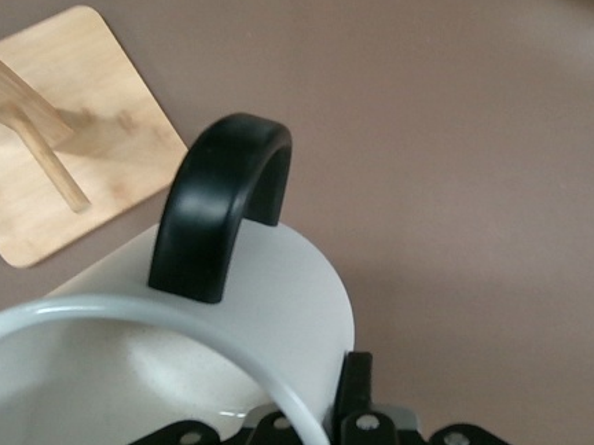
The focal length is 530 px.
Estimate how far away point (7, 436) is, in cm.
13.8
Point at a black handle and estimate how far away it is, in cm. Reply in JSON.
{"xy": [233, 173], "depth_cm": 11.2}
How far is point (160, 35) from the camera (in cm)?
46.3
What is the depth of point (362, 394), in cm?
13.6
